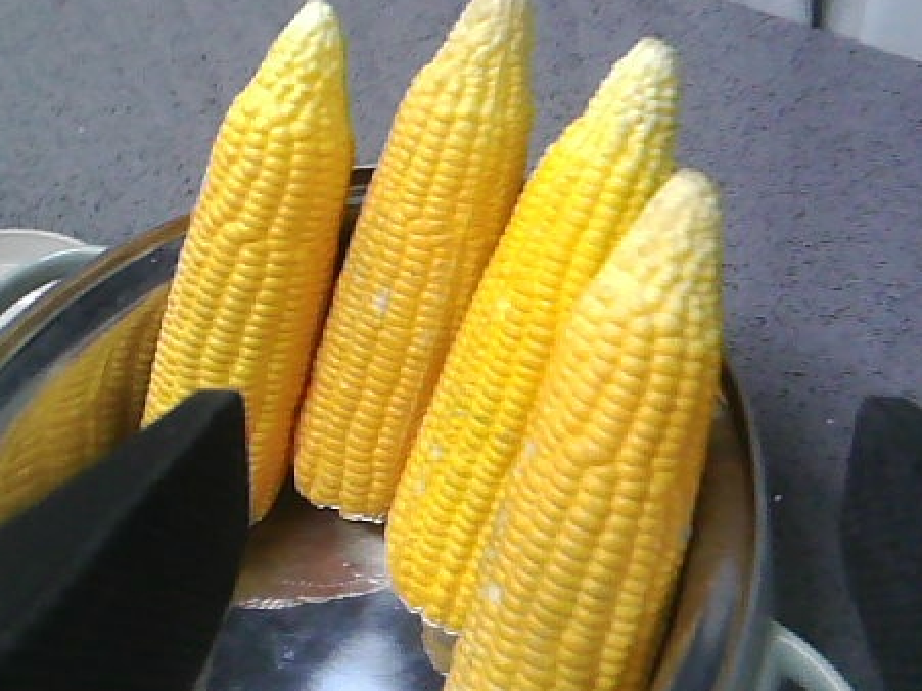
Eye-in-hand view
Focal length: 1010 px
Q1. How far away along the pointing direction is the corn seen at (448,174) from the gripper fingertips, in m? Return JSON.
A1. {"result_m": 0.171}

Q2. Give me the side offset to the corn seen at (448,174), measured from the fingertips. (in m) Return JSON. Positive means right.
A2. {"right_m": -0.028}

